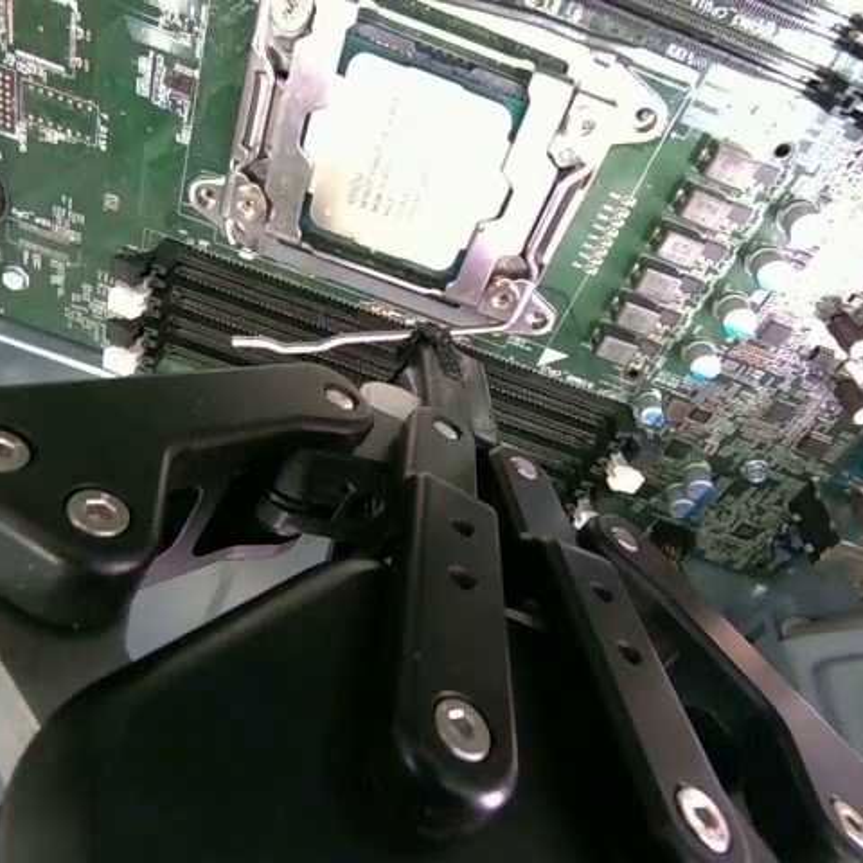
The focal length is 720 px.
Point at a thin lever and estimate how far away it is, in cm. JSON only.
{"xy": [301, 346], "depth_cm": 20.8}
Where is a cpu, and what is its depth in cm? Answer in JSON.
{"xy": [401, 153], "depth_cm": 16.7}
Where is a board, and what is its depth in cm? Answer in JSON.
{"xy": [47, 108], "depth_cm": 18.1}
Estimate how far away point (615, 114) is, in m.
0.160
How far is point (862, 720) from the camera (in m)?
0.166
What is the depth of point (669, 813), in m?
0.064
